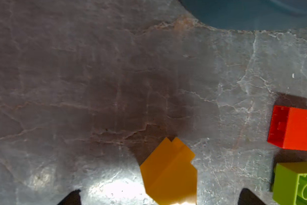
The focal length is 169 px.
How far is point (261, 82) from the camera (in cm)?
14.2
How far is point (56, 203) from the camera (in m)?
0.114
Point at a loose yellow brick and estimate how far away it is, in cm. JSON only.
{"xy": [168, 177], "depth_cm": 9.7}
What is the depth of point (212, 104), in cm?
13.4
